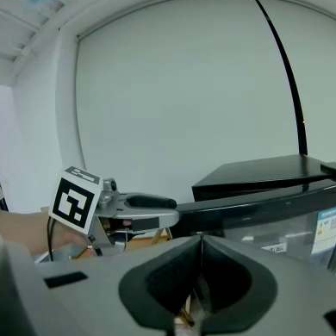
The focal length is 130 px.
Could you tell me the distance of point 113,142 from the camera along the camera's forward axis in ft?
3.31

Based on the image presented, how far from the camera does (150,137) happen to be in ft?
3.05

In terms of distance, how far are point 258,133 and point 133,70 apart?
1036 mm

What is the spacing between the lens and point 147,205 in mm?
256

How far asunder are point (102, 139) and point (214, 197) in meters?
1.02

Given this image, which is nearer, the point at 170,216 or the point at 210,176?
the point at 170,216

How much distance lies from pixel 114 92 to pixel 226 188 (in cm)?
108.2

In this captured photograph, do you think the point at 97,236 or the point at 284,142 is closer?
the point at 97,236

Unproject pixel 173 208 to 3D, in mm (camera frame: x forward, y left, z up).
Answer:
(240, -9, -75)

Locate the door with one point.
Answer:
(296,220)

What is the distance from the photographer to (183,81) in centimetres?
81.1

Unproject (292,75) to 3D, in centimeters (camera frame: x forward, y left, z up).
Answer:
(57.0, -87.3, 73.5)

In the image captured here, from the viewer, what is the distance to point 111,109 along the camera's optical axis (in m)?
0.98

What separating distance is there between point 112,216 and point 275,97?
1.12 metres

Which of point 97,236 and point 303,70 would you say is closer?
point 97,236

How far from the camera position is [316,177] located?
0.15 m

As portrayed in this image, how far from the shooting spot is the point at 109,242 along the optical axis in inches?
6.94

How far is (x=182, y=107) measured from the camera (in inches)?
33.13
